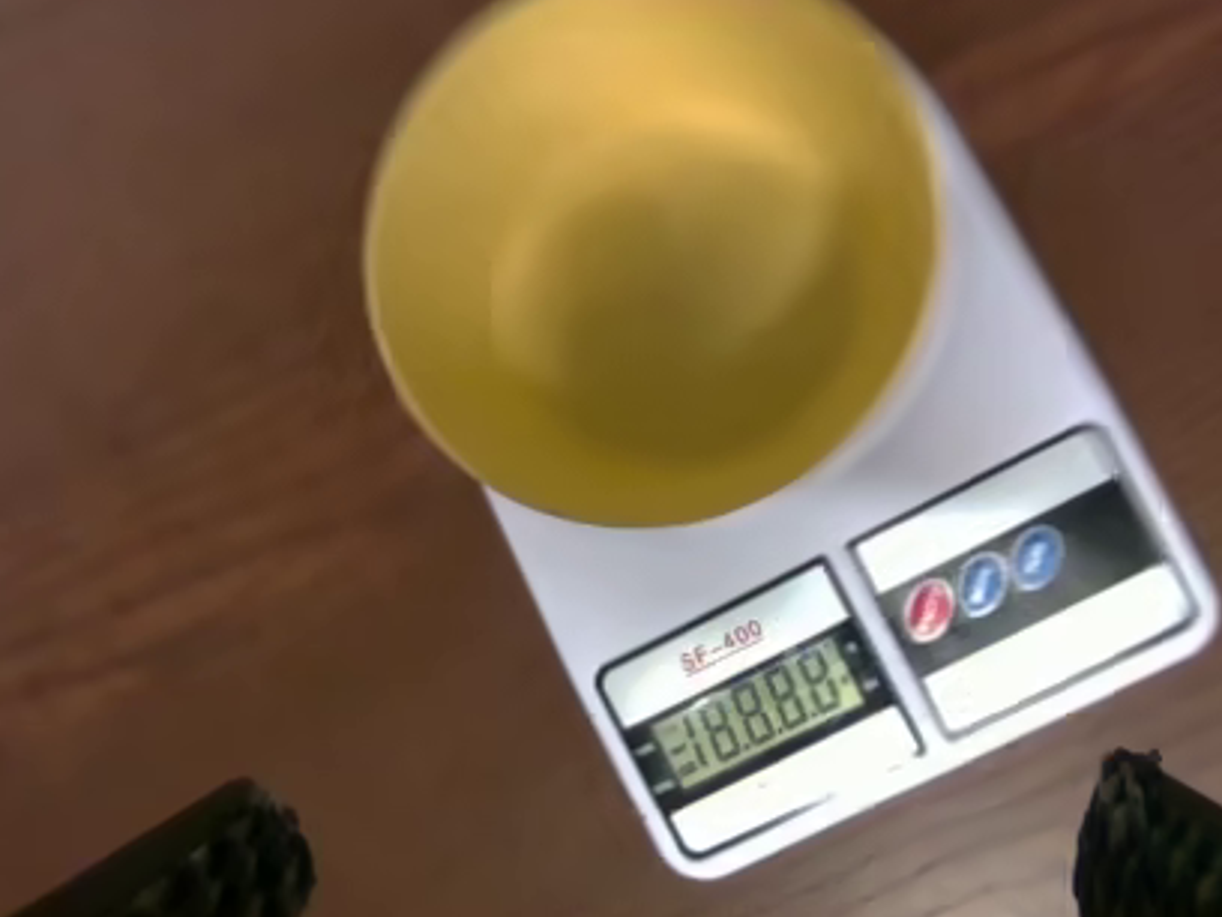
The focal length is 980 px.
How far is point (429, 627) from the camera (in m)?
0.286
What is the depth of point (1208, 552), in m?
0.250
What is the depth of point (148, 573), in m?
0.304
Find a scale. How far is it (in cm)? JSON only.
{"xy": [968, 397], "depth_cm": 24.4}
